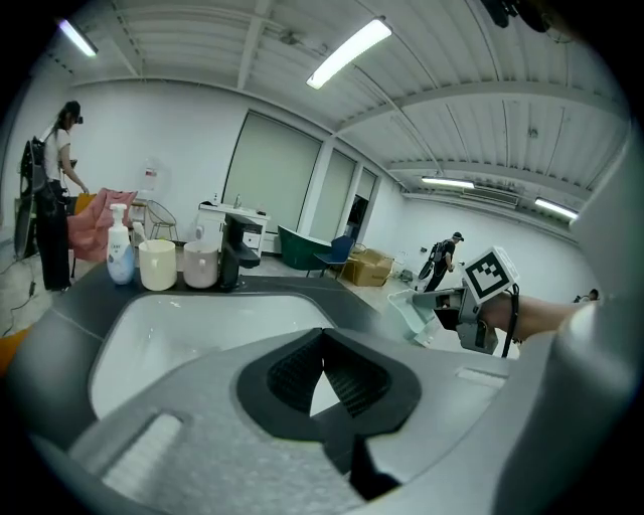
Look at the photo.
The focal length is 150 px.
Given the spot at (x=421, y=217) and the container at (x=411, y=308), return the one farther from the camera.
The spot at (x=421, y=217)
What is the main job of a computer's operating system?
It manages the computer's hardware and lets other programs run on it.
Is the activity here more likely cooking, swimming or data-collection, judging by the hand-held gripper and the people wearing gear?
Data-collection
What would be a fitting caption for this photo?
A wide-angle view from a gripper at a sink area in a large white room where people are working.
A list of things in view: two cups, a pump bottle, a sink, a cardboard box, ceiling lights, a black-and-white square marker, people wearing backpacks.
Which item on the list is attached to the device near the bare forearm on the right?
Marker
